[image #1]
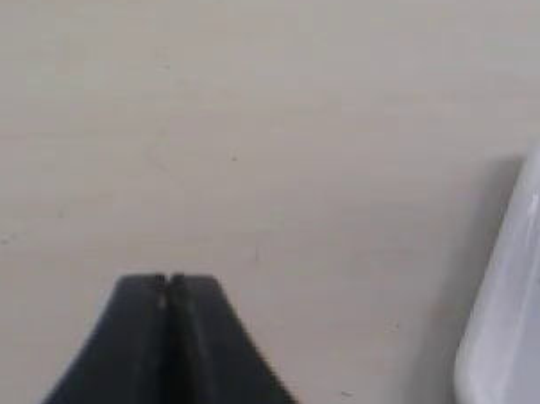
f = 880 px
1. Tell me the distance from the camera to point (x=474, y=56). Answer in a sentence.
I'd say 20.1 in.
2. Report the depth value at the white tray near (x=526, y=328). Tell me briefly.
About 14.1 in from the camera.
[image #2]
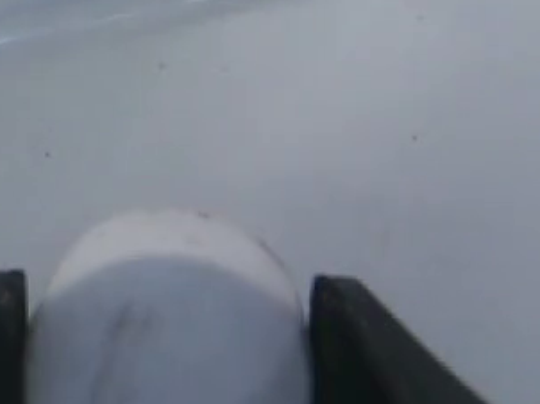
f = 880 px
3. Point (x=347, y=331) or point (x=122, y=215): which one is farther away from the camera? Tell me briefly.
Probably point (x=122, y=215).
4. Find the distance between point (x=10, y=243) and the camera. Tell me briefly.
7.6 in.
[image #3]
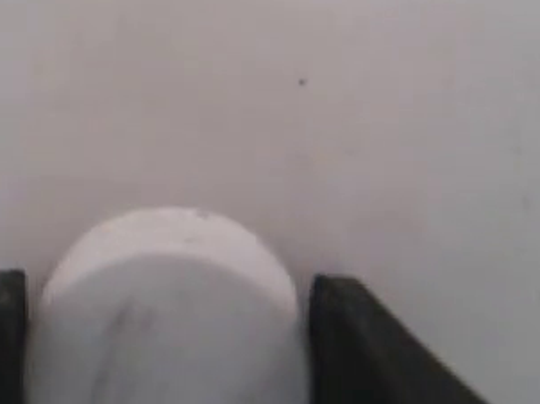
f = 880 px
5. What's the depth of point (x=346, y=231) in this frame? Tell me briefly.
About 5.2 in.
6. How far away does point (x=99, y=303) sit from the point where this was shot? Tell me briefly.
Looks like 4.3 in.
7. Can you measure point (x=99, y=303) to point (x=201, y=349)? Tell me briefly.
Best guess: 0.7 in.
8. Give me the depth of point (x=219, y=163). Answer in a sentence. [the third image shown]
Point (x=219, y=163) sits about 5.0 in away.
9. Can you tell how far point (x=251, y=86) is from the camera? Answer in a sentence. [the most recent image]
Point (x=251, y=86) sits about 5.0 in away.
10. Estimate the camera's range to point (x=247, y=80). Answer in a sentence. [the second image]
The depth is 7.6 in.
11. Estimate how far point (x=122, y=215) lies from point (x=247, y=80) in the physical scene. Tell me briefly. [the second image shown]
Roughly 1.6 in in a straight line.
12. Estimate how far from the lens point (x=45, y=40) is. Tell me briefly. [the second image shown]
Approximately 7.6 in.
